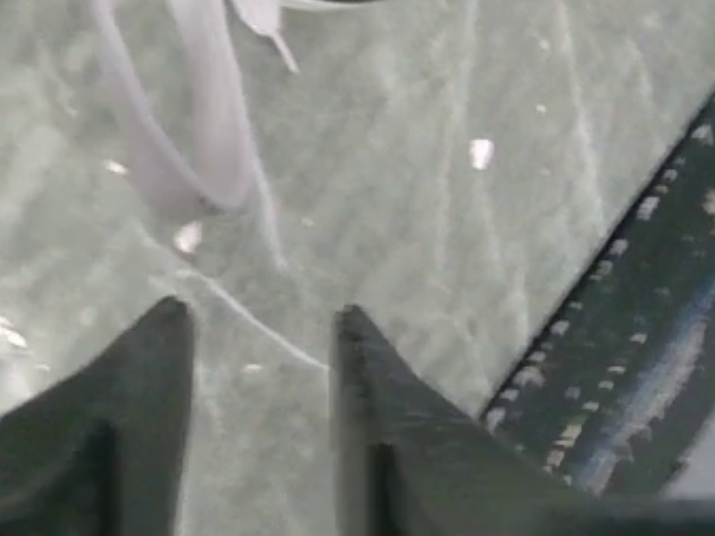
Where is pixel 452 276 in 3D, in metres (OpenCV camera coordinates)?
(0.031, 0.002, 0.308)

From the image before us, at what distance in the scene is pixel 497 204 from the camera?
1.021 ft

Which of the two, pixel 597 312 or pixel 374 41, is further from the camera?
pixel 597 312

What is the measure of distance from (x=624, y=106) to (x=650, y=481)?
0.163 m

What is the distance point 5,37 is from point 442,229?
5.91 inches

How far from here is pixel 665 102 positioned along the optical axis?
1.150 ft

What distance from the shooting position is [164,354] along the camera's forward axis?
11.5 cm

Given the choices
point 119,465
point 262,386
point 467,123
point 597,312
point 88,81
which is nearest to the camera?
point 119,465

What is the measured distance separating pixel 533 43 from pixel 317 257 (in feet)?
0.343

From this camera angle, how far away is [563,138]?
0.323m

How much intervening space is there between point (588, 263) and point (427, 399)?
261mm

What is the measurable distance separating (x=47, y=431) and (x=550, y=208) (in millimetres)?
261

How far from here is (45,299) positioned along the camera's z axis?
22.6 centimetres

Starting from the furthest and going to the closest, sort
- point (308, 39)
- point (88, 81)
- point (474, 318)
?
point (474, 318)
point (308, 39)
point (88, 81)

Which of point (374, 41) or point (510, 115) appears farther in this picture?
point (510, 115)

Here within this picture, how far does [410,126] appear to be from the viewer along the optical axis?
281 mm

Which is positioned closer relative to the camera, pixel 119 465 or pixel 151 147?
pixel 119 465

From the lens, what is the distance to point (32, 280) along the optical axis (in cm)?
22.3

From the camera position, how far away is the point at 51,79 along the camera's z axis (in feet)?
0.699

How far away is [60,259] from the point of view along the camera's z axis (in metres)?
0.226

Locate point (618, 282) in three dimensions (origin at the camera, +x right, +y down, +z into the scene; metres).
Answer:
(0.100, 0.005, 0.360)

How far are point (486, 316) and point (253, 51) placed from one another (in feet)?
0.429

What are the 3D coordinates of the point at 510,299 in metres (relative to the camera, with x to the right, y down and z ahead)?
(0.053, 0.011, 0.326)
